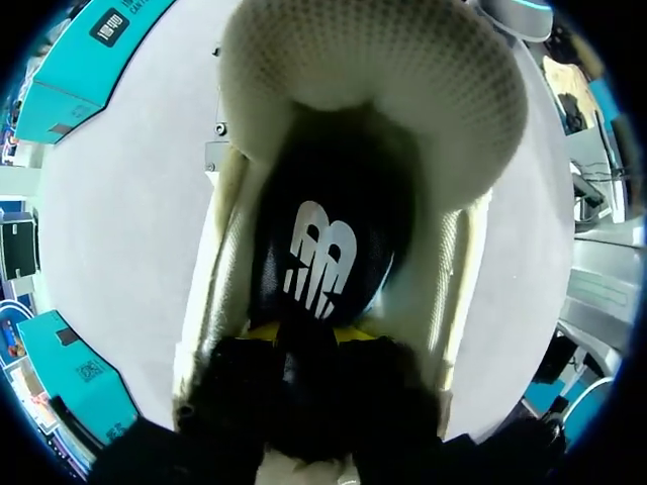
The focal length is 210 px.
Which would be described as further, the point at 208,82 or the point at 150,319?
the point at 150,319

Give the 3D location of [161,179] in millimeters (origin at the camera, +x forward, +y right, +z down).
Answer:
(133, -123, -50)

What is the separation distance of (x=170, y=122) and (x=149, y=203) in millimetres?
71

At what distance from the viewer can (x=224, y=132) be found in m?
0.08

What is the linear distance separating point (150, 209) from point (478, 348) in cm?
30.7

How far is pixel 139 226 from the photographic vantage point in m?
0.14

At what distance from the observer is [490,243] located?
4.91 inches

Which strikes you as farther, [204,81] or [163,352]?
[163,352]

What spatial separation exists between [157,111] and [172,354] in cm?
22.6

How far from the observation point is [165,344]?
0.15 m

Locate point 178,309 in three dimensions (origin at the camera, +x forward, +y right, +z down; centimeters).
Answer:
(14.2, -11.1, 5.5)

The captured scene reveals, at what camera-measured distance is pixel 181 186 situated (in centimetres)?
13.3

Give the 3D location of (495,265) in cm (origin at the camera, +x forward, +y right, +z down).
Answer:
(12.6, 14.4, 1.9)

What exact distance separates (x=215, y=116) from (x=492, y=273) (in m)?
0.25

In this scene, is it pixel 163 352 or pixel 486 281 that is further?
pixel 163 352

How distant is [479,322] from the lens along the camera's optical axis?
0.427 feet

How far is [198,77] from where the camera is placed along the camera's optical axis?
0.12 metres

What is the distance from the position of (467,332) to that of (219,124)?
216 mm

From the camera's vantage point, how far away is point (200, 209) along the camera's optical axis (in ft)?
0.44

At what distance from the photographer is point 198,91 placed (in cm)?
12.5

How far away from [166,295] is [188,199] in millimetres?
82
